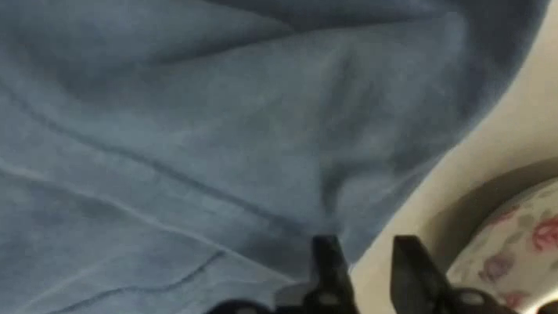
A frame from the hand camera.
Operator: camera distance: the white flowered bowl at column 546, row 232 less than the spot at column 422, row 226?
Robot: Yep
